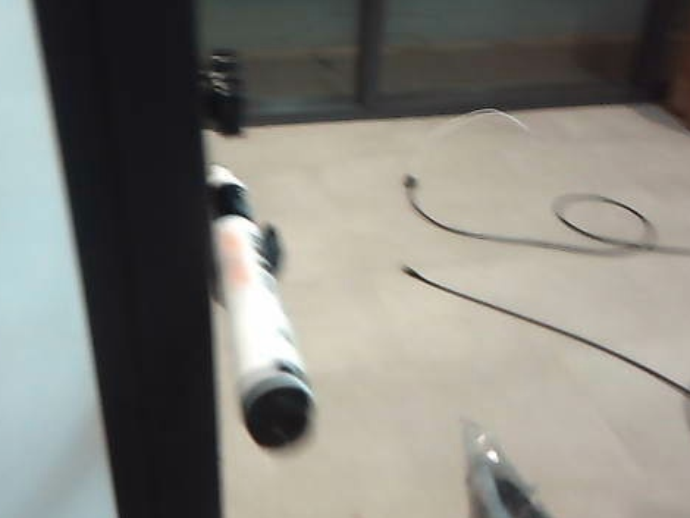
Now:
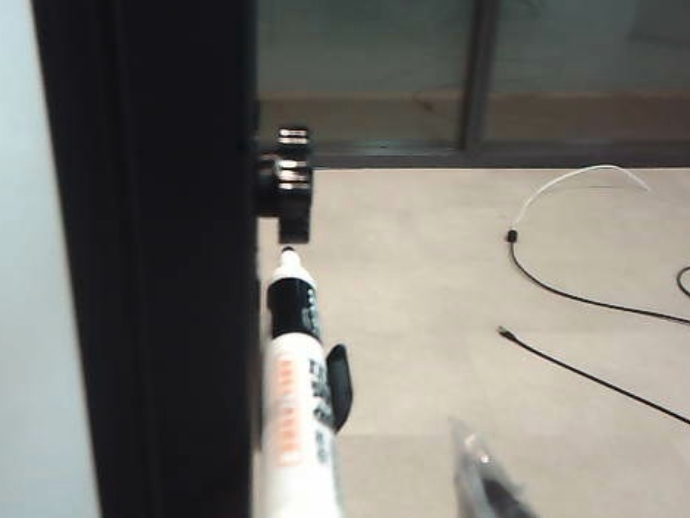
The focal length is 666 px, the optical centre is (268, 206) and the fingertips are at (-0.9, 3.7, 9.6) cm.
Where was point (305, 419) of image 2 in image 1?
[252, 266]
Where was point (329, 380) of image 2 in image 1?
[266, 246]
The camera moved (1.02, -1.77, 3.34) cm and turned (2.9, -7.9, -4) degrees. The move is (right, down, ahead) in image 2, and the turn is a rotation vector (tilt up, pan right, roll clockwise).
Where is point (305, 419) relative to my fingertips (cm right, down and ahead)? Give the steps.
Same point in image 1: (252, 266)
Lens distortion: small
Corrected for the turn = (252, 266) rotated by (-2.9, 7.9, 4) degrees = (339, 303)
Disparity in y = 303 − 419 = -116 px
Pixels from centre = 303 − 206 = 97 px
Depth = (focal length × move down − pixels from centre × move ahead) ÷ disparity = (666 × (-1.77) − 97 × 3.34) ÷ (-116) = (-1178.82 − 323.98) ÷ (-116) = -1502.8 ÷ (-116) = 13.0 cm
Right of the camera = (x − centre x) × depth ÷ focal length = (305 − 268) × 13.0 ÷ 666 = 0.7 cm
Down from the camera = (y − centre y) × depth ÷ focal length = (419 − 206) × 13.0 ÷ 666 = 4.2 cm
Offset = (right, down, depth) − fingertips = (0.7, 4.2, 13.0) − (-0.9, 3.7, 9.6) = (1.6, 0.5, 3.4) cm
If I closed now, would that point be between the fingertips? no
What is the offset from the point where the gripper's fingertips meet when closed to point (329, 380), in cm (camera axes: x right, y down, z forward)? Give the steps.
Same point in image 1: (266, 246)
Lens distortion: small
Corrected for the turn = (266, 246) rotated by (-2.9, 7.9, 4) degrees = (354, 283)
Disparity in y = 283 − 380 = -97 px
Pixels from centre = 283 − 206 = 77 px
Depth = (focal length × move down − pixels from centre × move ahead) ÷ disparity = (666 × (-1.77) − 77 × 3.34) ÷ (-97) = (-1178.82 − 257.18) ÷ (-97) = -1436 ÷ (-97) = 14.8 cm
Right of the camera = (x − centre x) × depth ÷ focal length = (329 − 268) × 14.8 ÷ 666 = 1.4 cm
Down from the camera = (y − centre y) × depth ÷ focal length = (380 − 206) × 14.8 ÷ 666 = 3.9 cm
Offset = (right, down, depth) − fingertips = (1.4, 3.9, 14.8) − (-0.9, 3.7, 9.6) = (2.3, 0.2, 5.2) cm
If I closed now, would that point be between the fingertips? no
